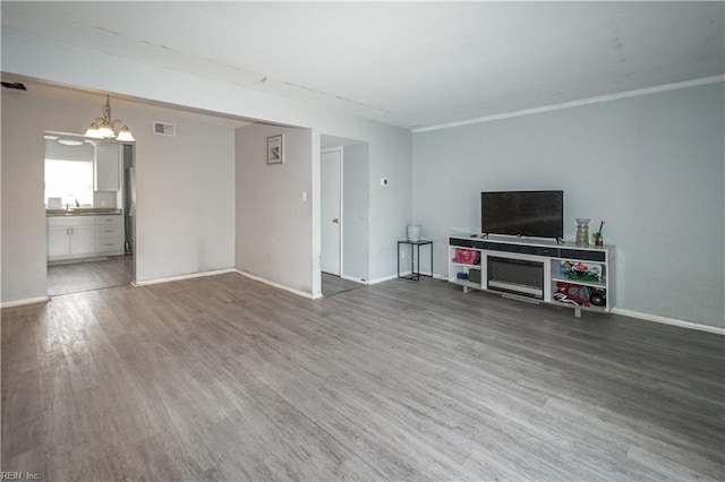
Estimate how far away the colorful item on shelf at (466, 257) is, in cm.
502.7
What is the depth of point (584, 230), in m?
4.141
